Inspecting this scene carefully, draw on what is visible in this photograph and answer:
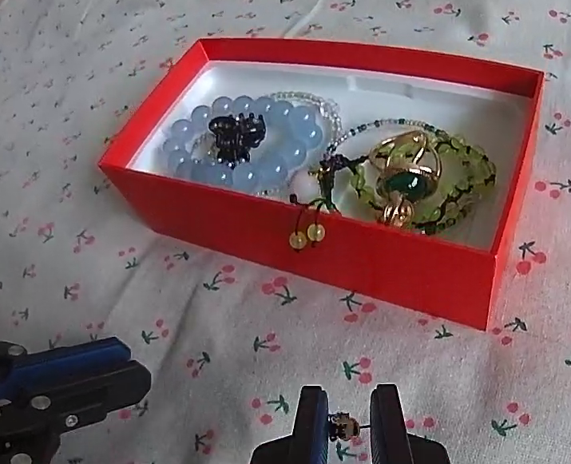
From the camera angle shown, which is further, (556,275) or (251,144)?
(251,144)

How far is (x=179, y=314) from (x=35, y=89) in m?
0.336

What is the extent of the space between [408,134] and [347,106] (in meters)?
0.042

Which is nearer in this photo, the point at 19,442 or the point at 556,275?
the point at 19,442

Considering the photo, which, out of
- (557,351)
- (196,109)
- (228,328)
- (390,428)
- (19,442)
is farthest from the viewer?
(196,109)

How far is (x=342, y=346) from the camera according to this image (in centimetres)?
18.6

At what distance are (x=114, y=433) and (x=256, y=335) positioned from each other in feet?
0.254

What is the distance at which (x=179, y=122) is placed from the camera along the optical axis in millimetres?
235

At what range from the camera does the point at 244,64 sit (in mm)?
249

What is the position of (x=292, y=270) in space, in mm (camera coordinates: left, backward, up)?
(-3, -212, -17)

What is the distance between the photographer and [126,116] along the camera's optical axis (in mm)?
328

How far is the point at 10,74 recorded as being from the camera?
0.512 meters

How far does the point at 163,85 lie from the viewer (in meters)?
0.240

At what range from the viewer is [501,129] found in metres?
0.179

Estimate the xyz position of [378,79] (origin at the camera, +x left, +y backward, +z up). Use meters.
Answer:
(-0.040, -0.211, 0.069)

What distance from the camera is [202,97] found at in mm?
249

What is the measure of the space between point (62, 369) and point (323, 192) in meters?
0.122
